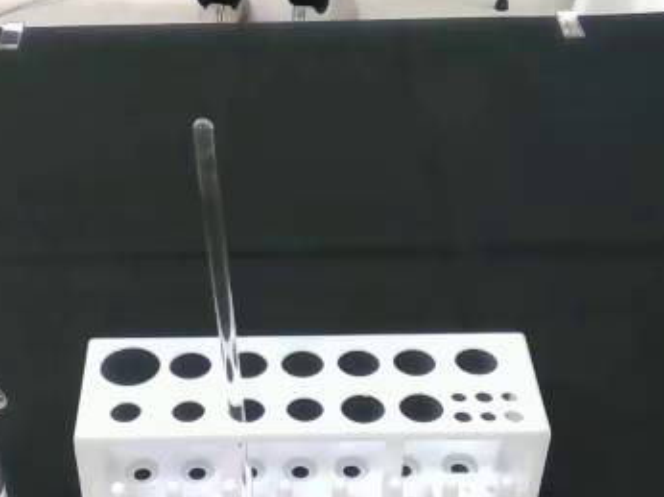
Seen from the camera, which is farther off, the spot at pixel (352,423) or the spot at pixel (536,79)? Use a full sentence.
Comparing the spot at pixel (536,79) and the spot at pixel (352,423), the more distant object is the spot at pixel (536,79).
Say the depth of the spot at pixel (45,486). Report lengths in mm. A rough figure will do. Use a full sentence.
The spot at pixel (45,486) has a depth from the camera of 635 millimetres.
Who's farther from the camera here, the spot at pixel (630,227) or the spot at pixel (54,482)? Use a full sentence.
Given the spot at pixel (630,227) and the spot at pixel (54,482), the farther one from the lens is the spot at pixel (630,227).
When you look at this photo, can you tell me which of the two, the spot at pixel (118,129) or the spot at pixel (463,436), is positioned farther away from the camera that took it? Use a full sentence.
Measured from the camera, the farther of the spot at pixel (118,129) and the spot at pixel (463,436) is the spot at pixel (118,129).
